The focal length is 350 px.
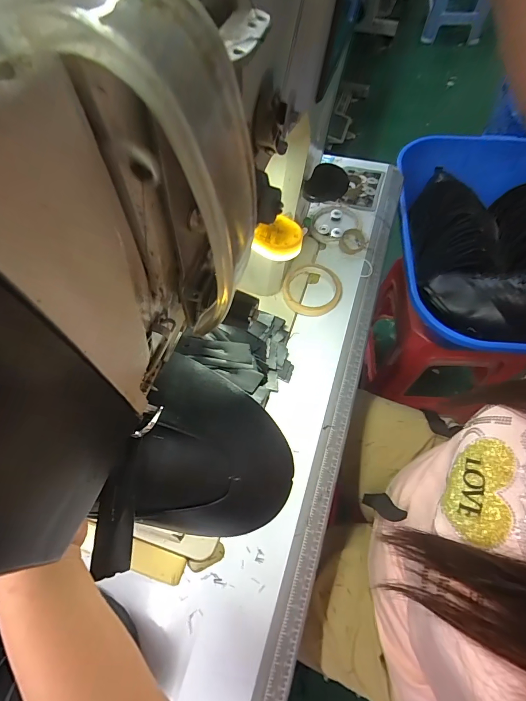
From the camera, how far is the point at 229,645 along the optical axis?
14.07 inches

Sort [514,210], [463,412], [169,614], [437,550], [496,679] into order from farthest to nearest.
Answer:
[463,412], [514,210], [169,614], [437,550], [496,679]

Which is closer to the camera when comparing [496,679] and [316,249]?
[496,679]

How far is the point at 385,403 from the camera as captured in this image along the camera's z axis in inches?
24.28

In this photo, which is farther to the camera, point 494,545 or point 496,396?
point 496,396

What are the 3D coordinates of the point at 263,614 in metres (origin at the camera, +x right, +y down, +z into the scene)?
(0.001, 0.279, 0.368)

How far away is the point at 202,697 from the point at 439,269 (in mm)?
749

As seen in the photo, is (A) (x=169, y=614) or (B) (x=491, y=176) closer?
(A) (x=169, y=614)

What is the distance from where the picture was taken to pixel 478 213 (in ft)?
2.502

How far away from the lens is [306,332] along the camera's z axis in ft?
2.052

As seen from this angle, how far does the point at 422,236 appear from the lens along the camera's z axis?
777mm

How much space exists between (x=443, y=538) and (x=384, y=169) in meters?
0.664

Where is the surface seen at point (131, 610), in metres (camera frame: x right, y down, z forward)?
(-0.141, 0.279, 0.374)

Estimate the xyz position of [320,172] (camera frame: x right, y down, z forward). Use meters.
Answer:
(0.065, -0.199, 0.390)

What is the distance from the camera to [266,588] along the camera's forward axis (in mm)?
380

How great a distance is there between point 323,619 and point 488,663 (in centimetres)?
33.1

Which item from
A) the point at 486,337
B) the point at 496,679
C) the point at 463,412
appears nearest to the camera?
the point at 496,679

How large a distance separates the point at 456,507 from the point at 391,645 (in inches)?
10.52

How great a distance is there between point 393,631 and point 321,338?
41.8 cm

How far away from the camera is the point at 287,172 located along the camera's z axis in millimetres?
353

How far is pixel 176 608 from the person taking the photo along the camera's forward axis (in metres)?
0.378

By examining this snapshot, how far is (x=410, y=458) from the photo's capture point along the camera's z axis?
1.769ft

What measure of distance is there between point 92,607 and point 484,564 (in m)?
0.252
